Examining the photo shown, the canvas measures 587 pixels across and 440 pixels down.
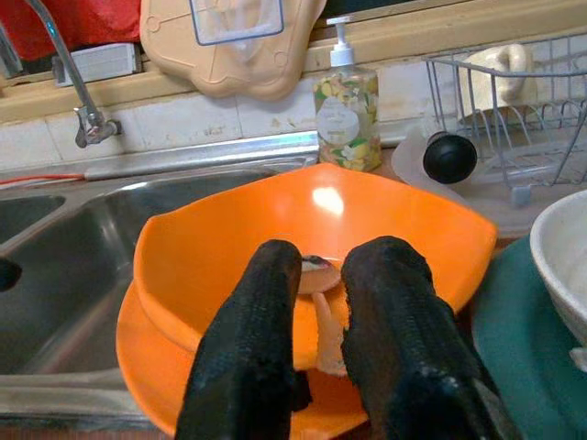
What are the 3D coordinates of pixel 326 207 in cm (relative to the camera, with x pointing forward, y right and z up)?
(29.8, 2.7, 0.8)

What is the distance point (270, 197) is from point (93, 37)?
0.561m

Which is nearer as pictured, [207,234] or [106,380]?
[106,380]

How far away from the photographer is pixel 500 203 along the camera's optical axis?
32.1 centimetres

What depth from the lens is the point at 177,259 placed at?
0.237 meters

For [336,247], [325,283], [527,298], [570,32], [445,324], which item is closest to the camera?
[445,324]

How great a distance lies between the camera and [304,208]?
0.302 meters

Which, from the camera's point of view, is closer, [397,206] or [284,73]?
[397,206]

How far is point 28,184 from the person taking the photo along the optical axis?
705mm

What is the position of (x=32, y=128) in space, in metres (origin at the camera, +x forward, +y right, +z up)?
(0.710, -0.504, 0.172)

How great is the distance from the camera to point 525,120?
456 millimetres

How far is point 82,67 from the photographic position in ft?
2.170

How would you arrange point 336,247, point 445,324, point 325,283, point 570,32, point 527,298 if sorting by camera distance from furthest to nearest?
point 570,32, point 336,247, point 325,283, point 527,298, point 445,324

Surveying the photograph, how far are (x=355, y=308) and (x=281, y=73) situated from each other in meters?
0.529

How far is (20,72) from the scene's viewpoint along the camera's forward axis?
73.5cm

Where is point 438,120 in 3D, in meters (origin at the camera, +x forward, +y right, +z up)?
(0.532, 0.211, 0.141)

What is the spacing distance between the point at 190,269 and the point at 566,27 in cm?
57.3

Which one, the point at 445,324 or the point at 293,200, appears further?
the point at 293,200

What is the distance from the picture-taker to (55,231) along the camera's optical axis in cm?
52.9

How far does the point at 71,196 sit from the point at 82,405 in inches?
19.24

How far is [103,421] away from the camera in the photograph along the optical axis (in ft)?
0.660

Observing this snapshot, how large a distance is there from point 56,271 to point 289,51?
46.2 cm

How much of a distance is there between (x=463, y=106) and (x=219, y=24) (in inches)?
13.68
